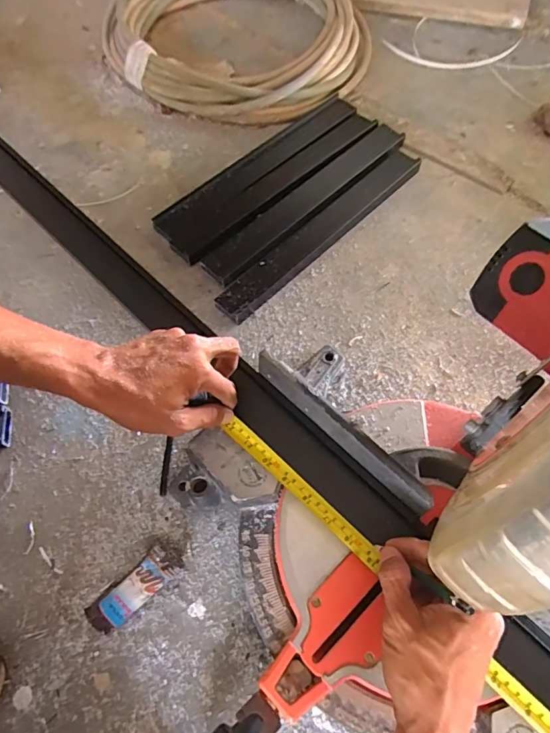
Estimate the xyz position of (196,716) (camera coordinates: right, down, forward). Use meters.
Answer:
(-0.072, 0.324, 0.388)

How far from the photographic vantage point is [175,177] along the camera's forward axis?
2.360 feet

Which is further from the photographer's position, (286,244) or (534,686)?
(286,244)

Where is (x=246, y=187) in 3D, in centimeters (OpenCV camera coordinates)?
(-4.0, -25.4, 69.8)

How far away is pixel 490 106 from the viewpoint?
77.8 centimetres

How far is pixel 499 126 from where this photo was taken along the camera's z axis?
29.91 inches

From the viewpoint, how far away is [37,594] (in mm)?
443

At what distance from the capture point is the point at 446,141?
0.747 metres

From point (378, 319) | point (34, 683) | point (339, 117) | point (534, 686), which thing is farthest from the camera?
point (339, 117)

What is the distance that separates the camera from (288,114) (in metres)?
0.777

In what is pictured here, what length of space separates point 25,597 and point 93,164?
62.4cm

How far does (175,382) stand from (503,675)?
13.65 inches

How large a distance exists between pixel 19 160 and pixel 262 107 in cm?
36.5

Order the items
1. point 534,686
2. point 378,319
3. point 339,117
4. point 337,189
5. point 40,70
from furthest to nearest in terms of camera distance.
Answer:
point 40,70
point 339,117
point 337,189
point 378,319
point 534,686

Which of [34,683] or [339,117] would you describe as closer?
[34,683]

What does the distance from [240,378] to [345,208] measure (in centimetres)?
34.5

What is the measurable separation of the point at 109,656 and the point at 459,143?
32.65 inches

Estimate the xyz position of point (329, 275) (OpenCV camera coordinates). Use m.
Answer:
(0.074, -0.118, 0.635)

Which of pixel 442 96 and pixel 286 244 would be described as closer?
pixel 286 244

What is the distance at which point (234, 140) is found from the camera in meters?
0.762

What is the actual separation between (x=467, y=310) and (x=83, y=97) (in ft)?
2.328

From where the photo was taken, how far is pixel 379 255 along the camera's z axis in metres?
0.653

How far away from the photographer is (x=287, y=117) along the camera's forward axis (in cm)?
78.1
